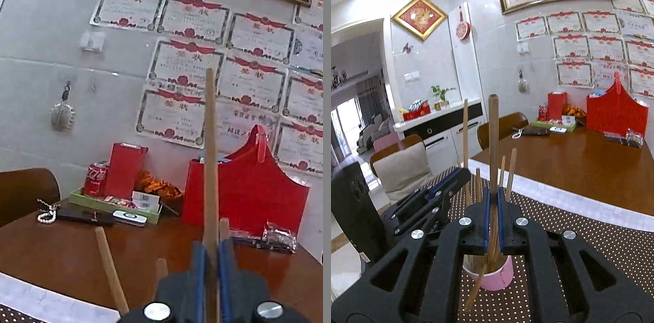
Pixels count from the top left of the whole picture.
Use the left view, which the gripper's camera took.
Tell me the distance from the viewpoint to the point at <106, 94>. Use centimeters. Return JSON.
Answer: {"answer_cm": 120.7}
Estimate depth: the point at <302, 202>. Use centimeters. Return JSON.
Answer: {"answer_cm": 95.4}
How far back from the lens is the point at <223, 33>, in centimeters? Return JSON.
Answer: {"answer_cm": 113.9}
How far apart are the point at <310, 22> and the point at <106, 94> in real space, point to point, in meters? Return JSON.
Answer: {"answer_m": 0.903}
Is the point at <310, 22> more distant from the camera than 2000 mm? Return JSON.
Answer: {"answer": false}
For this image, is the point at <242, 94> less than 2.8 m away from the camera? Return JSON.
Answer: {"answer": true}
